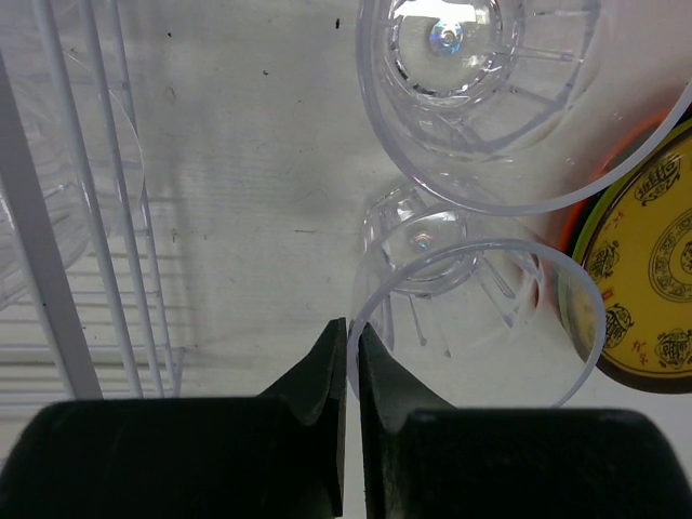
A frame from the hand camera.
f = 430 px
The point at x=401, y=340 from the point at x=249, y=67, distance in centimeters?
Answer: About 15.2 cm, straight-line.
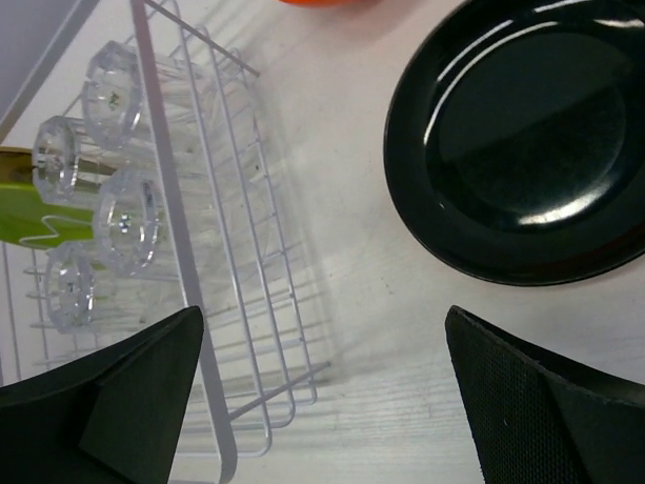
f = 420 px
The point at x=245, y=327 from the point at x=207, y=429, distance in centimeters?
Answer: About 18.8 cm, straight-line.
